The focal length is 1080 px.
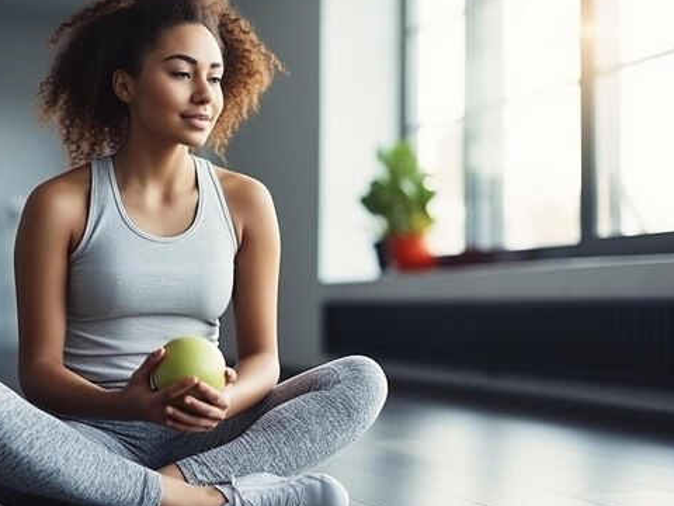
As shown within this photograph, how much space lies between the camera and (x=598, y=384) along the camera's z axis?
12.4 feet

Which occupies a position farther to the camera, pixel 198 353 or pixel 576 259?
pixel 576 259

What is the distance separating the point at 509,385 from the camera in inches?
173

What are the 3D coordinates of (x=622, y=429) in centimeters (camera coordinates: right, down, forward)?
(83, 51, 317)

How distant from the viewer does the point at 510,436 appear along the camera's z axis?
3002 millimetres

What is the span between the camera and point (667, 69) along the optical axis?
12.8 ft

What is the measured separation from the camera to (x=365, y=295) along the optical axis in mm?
5259

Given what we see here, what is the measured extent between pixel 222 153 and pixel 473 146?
304 cm

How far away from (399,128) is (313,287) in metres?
0.95

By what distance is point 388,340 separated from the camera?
5.09 m

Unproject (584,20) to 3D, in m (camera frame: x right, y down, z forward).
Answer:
(0.96, -0.90, 4.23)

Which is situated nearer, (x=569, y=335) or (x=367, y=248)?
(x=569, y=335)

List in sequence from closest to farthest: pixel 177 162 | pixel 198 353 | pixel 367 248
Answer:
1. pixel 198 353
2. pixel 177 162
3. pixel 367 248

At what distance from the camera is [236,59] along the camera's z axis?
75.8 inches

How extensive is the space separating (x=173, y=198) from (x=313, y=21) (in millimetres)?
4123

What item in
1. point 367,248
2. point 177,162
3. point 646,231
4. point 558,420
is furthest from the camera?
point 367,248

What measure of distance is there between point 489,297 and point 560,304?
48cm

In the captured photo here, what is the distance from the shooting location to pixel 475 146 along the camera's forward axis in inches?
199

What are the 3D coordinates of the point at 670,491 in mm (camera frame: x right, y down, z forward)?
(640, 457, 2100)

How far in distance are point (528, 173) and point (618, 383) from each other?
1343 millimetres

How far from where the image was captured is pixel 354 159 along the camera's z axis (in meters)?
5.67

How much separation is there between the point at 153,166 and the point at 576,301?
2.34 m

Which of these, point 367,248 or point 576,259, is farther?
point 367,248
